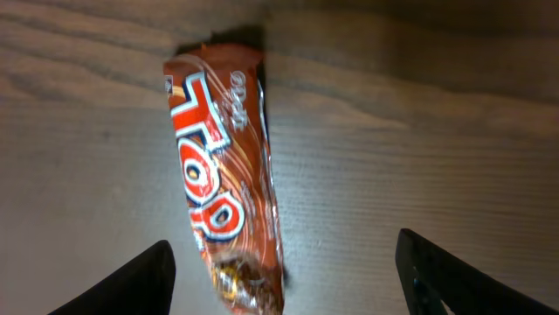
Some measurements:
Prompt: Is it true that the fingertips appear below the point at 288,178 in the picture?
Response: Yes.

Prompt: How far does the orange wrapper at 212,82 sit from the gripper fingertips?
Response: 7.5 cm.

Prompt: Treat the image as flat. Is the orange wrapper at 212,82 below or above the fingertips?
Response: Above.

